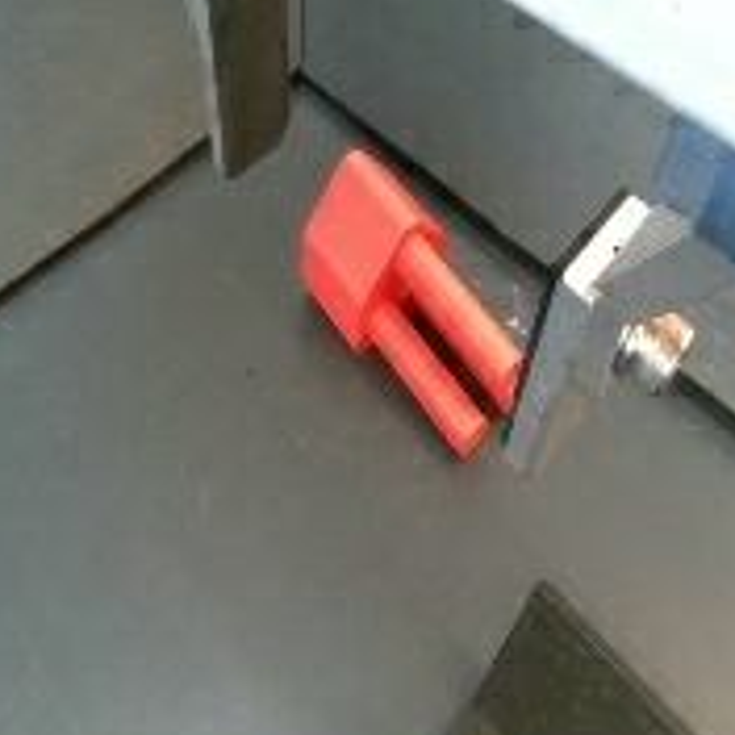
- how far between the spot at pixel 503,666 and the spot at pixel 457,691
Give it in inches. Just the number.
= 0.9
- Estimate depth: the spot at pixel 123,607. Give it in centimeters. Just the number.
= 23.8
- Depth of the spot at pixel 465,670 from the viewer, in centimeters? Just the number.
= 23.3
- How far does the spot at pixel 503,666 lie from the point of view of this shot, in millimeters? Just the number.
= 215
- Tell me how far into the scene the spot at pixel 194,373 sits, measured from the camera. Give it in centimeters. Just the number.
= 29.2
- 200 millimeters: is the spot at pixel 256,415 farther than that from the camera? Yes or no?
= yes
